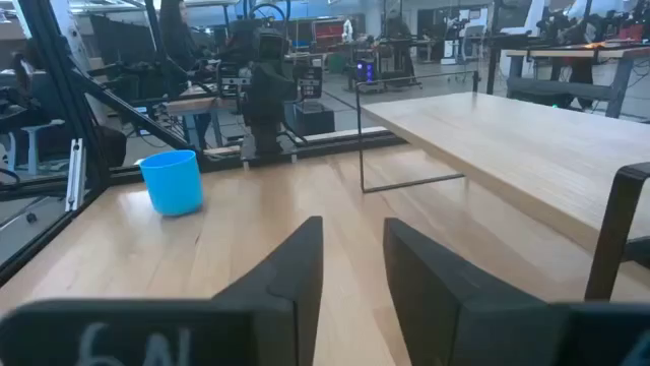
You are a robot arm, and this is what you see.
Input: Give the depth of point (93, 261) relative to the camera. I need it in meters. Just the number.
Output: 0.455
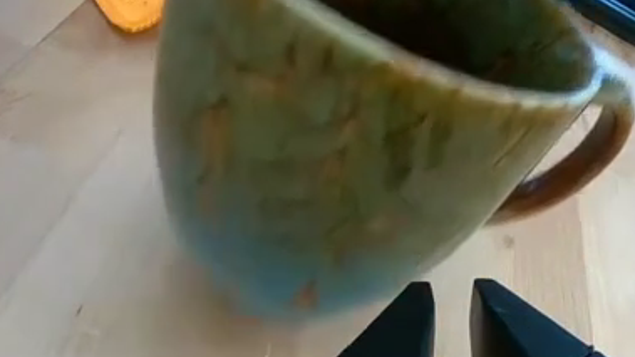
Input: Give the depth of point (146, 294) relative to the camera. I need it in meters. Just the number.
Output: 0.194
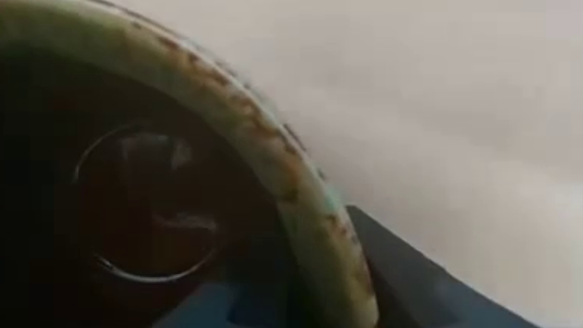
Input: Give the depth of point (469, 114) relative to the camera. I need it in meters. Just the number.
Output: 0.195
